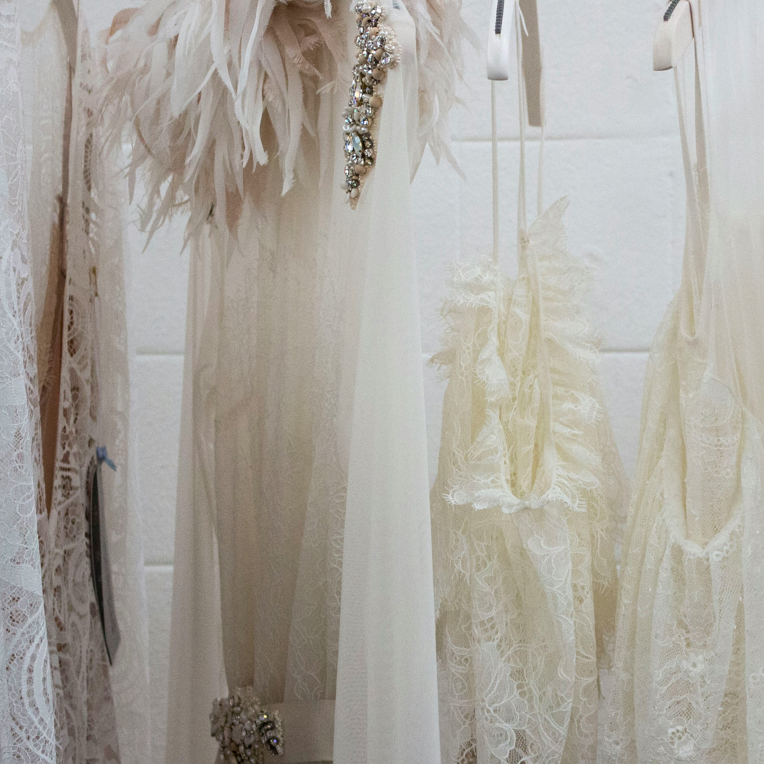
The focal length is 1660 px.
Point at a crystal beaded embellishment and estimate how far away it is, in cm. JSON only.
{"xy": [365, 94], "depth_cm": 102.4}
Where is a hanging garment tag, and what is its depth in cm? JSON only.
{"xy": [101, 555], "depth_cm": 115.9}
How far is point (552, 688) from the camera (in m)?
1.058
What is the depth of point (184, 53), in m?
1.058
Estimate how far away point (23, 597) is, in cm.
95.7
